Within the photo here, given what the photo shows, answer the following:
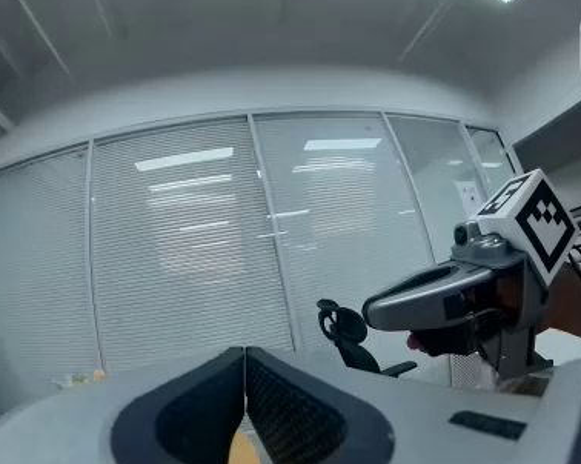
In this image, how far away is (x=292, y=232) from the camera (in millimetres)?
1340

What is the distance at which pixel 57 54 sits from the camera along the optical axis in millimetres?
873

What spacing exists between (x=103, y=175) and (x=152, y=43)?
1284 millimetres

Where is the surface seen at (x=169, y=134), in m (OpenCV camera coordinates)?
(-0.753, -0.641, 1.290)

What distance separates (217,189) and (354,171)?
0.91 m

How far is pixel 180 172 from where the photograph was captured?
1.25 meters

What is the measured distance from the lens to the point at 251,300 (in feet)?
3.93

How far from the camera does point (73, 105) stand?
1.12 meters

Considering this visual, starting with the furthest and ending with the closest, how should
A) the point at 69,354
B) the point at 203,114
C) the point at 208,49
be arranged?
the point at 208,49
the point at 203,114
the point at 69,354

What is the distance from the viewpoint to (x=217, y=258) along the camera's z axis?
119.9cm

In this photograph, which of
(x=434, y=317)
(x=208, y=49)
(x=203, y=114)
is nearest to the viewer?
(x=434, y=317)

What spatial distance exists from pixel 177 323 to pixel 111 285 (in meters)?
0.43

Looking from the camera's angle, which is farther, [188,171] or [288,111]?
[288,111]

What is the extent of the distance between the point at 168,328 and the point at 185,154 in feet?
3.37

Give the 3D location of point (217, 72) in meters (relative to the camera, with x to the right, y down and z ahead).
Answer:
(-0.496, -1.195, 1.468)

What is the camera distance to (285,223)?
1.34m

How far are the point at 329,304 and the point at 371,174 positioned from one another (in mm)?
987

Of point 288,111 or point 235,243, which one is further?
point 288,111

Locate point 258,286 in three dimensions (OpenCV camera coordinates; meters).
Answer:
(-0.165, 0.296, 1.225)

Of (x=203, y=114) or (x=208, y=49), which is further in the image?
(x=208, y=49)

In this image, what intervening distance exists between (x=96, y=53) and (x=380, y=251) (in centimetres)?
276.7

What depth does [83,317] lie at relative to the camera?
910mm

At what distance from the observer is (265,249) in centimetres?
127.9
